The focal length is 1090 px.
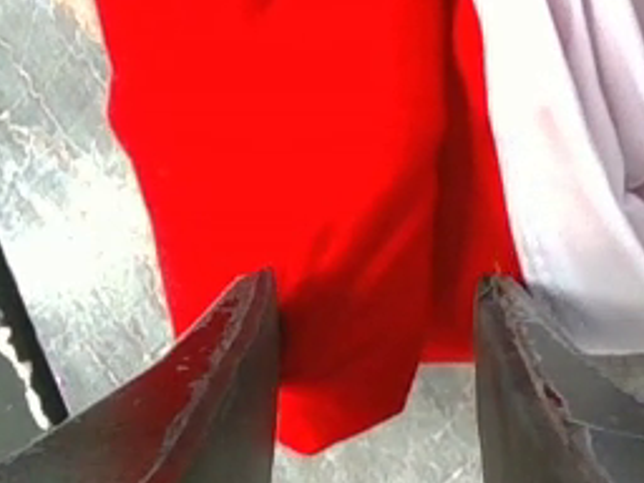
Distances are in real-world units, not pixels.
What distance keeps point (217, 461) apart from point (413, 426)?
3.78 inches

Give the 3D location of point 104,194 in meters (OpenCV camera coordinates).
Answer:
(-0.042, -0.009, 0.217)

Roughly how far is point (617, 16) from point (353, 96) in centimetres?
3.9

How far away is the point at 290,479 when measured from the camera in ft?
0.66

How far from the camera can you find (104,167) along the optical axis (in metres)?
0.22

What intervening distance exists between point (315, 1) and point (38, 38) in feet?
0.29

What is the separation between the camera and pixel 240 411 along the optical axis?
10.7 cm

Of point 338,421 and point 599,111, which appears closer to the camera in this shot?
point 599,111

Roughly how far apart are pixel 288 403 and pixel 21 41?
108 mm

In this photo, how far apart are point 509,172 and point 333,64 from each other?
3.0 cm

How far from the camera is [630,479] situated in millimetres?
79

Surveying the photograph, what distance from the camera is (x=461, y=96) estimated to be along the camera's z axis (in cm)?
15.0

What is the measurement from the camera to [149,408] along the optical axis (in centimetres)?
9.8

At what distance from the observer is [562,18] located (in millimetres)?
132

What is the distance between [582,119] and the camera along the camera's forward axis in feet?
0.43

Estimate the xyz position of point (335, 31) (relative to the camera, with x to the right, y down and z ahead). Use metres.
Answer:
(0.002, -0.030, 0.152)

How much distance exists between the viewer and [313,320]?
0.507 feet

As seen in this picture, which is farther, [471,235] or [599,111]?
[471,235]

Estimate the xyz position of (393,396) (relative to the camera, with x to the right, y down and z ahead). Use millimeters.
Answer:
(11, 22, 158)
